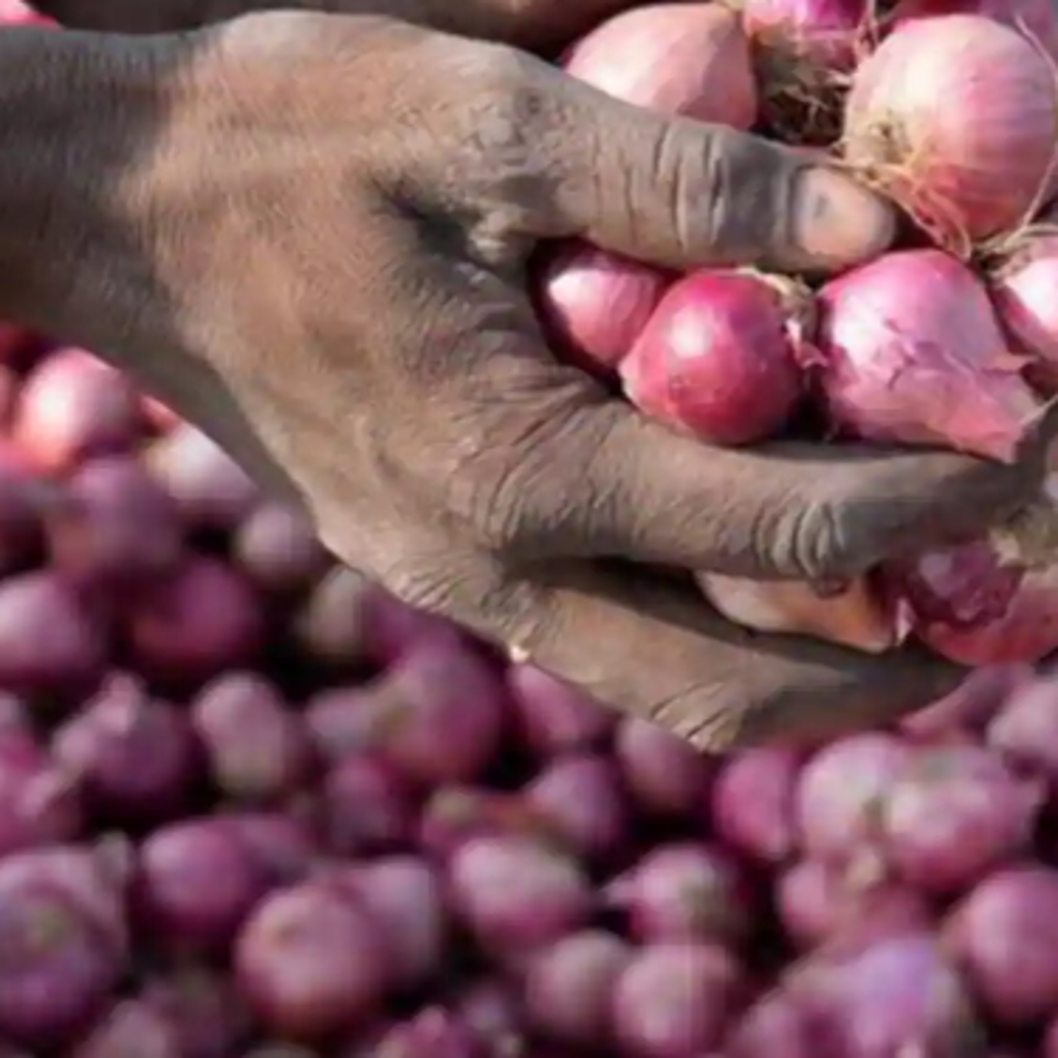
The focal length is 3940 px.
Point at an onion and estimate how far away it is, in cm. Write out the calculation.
Pixel: (960, 125)
Edge pixels: (887, 38), (1034, 215)
Apparent size = sqrt((1034 - 887)^2 + (215 - 38)^2) = 230 px
Actual size: about 4.2 cm
Distance from the camera = focal length * actual size / apparent size = 3940 * 4.2 / 230 = 71.9 cm
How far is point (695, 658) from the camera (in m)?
0.755
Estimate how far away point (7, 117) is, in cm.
72.3
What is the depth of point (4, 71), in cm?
72.4
